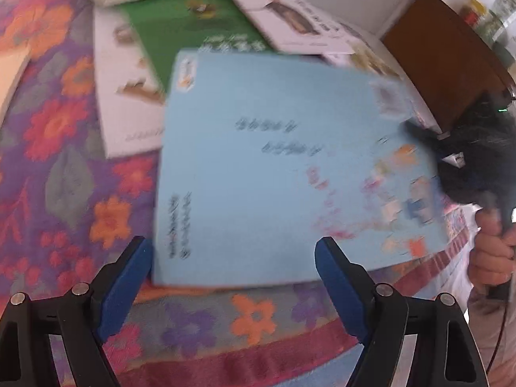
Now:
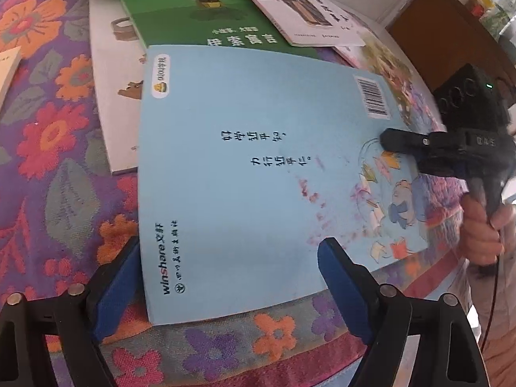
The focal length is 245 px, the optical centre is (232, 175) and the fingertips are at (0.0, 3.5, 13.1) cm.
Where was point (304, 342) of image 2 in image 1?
[284, 328]
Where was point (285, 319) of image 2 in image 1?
[265, 302]
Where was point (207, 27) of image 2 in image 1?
[200, 36]
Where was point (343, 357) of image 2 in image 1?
[326, 349]
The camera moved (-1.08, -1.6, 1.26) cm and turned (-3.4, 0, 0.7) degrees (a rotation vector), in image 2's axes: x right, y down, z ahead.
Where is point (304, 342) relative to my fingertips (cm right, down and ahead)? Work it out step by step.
Same point in image 1: (284, 328)
Lens distortion: too large to triangulate
Depth: about 11.5 cm
Right of the camera: about 4.2 cm
Down from the camera: about 9.9 cm
Offset = (right, down, depth) - fingertips = (4.2, 9.9, 11.5) - (0.0, 3.5, 13.1) = (4.2, 6.4, -1.6) cm
Would closing now pinch that exact spot? no
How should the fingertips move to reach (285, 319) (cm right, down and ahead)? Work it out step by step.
Same point in image 1: (265, 302)
Lens distortion: too large to triangulate
Depth: about 11.8 cm
Right of the camera: about 3.0 cm
Down from the camera: about 8.1 cm
Offset = (right, down, depth) - fingertips = (3.0, 8.1, 11.8) - (0.0, 3.5, 13.1) = (3.0, 4.6, -1.3) cm
Would closing now pinch that exact spot? no
